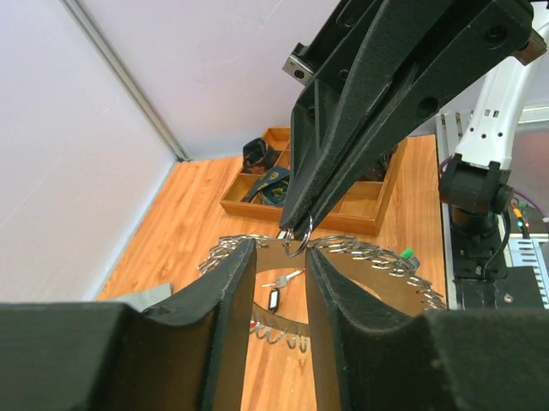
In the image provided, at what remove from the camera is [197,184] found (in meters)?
0.897

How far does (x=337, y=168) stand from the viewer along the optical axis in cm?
15.0

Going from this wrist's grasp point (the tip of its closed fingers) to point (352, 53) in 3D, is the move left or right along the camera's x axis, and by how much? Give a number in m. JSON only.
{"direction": "right", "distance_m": 0.035}

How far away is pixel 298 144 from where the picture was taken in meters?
0.181

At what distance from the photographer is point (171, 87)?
0.864 meters

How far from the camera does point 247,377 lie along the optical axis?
518 mm

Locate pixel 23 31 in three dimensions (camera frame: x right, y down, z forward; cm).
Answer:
(-50.0, -34.6, 64.6)

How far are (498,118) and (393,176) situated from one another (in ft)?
0.803

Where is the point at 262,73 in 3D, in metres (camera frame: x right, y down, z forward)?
(-0.039, -0.313, 0.772)

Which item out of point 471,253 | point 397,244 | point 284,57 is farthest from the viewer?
point 284,57

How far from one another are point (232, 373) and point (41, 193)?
753mm

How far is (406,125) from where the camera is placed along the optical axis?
14.3 cm

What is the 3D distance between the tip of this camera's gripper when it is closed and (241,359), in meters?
0.057

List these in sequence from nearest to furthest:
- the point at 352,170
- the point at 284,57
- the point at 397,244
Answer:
the point at 352,170
the point at 397,244
the point at 284,57

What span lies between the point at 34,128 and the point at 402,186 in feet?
2.435

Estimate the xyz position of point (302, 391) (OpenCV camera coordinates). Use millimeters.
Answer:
(32, 264, 478)

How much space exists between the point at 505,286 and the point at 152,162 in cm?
87.2

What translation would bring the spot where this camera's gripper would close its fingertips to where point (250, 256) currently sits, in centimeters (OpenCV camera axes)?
(-1.0, -0.1, -2.7)

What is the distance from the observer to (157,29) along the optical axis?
29.46 inches

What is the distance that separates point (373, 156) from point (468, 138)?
0.376 metres

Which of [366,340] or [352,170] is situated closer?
[366,340]

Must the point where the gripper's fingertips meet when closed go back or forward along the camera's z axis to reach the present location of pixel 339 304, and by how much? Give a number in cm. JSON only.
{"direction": "back", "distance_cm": 6.9}

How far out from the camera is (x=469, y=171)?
0.449 m

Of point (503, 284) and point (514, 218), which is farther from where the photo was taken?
point (514, 218)

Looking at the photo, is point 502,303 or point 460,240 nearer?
point 502,303

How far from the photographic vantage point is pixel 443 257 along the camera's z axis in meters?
0.543
